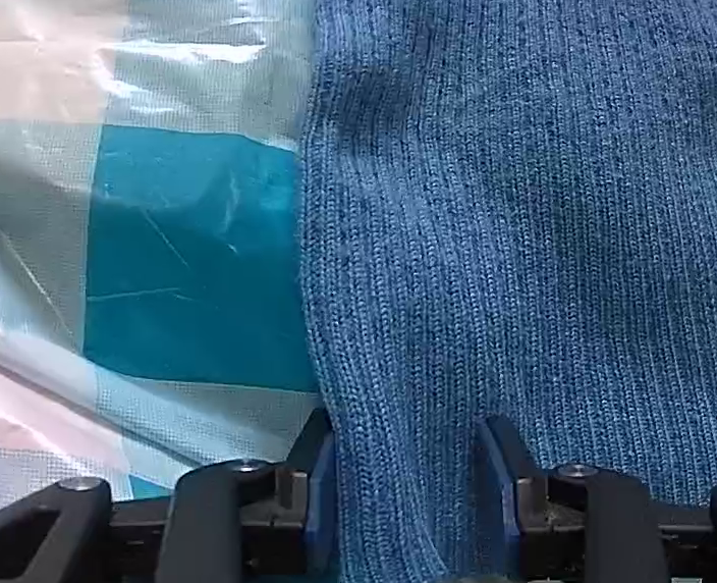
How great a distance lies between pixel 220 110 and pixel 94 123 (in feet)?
0.095

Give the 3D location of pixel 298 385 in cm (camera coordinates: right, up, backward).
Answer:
(-1.2, -1.9, -15.2)

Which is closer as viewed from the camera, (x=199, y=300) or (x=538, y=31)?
(x=199, y=300)

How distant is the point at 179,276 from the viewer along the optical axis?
153mm

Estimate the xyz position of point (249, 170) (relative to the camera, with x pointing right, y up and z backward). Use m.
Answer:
(-0.024, 0.026, -0.162)

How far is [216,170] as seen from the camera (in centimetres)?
16.0

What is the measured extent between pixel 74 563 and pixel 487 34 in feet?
0.563

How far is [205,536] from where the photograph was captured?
87 millimetres

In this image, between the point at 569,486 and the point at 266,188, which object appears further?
the point at 266,188

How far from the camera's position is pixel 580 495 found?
106 millimetres

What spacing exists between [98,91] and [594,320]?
129 mm

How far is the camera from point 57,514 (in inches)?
3.56

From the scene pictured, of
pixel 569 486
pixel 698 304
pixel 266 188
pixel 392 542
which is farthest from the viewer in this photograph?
pixel 698 304

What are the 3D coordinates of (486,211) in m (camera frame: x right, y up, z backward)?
(0.031, 0.019, -0.182)

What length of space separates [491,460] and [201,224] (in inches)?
2.97

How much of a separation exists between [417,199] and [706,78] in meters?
0.102

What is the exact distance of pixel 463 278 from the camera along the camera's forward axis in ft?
0.559

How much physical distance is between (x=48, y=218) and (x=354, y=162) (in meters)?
0.069

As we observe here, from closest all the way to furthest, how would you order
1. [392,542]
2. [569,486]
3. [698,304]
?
1. [569,486]
2. [392,542]
3. [698,304]

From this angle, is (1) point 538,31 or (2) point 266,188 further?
(1) point 538,31

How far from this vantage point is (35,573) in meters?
0.074

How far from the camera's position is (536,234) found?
0.183 meters

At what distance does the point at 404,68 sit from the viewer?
188mm
